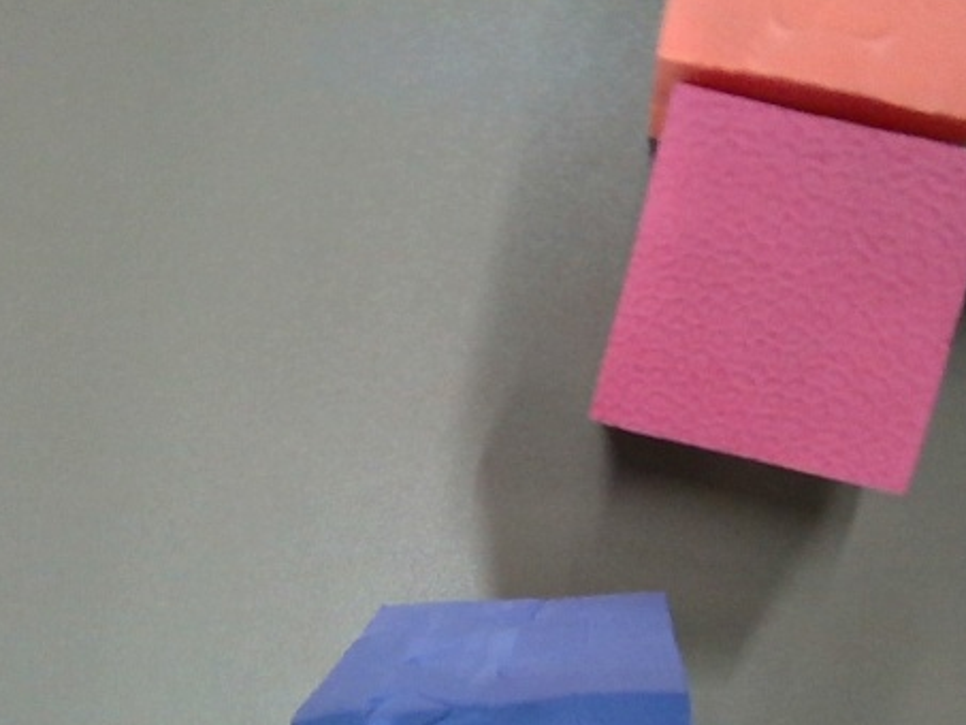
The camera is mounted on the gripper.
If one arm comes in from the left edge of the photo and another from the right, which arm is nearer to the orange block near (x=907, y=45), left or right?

right

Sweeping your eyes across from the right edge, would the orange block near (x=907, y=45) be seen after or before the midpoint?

before

